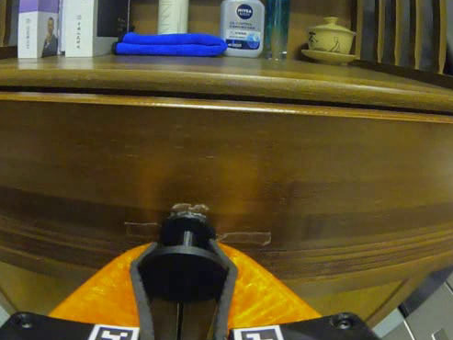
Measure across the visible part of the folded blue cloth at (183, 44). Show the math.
True size ~ 13.6 cm
Edges: (116, 44), (226, 44)
Size in pixels = 226 - 116 = 110 px
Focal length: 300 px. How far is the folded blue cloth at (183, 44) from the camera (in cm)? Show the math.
Distance = focal length * true size / size in pixels = 300 * 13.6 / 110 = 37.1 cm
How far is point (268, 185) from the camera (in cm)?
14.4
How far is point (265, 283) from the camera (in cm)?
9.9
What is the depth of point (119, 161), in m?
0.144
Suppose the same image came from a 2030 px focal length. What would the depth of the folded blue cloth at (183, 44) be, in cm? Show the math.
Distance = focal length * true size / size in pixels = 2030 * 13.6 / 110 = 251.0 cm
